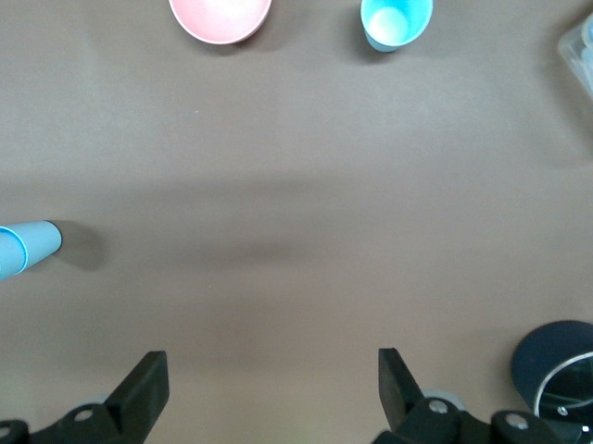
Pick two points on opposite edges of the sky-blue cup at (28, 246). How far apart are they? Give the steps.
Physical size ≈ 6.3 cm
Endpoints: (26, 223), (31, 264)
Size in pixels = √((31 - 26)² + (264 - 223)²) = 41 px
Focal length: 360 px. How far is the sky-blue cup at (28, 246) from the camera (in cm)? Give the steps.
Depth = focal length · physical size / size in pixels = 360 · 6.3 / 41 = 55.3 cm
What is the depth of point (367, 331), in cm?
57.8
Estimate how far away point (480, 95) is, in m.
0.478
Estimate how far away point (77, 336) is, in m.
0.652
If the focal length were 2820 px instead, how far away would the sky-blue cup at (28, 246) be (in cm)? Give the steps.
Depth = focal length · physical size / size in pixels = 2820 · 6.3 / 41 = 433.3 cm
